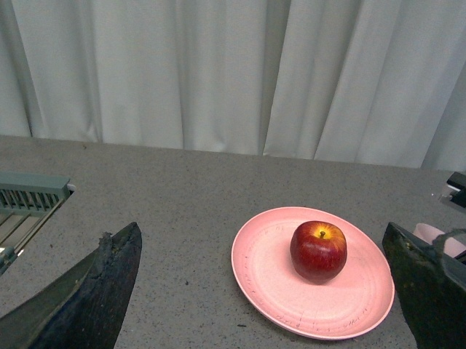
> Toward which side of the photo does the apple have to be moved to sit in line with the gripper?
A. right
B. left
B.
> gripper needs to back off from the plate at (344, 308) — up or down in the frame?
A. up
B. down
A.
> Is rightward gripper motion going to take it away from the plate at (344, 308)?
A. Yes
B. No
B.
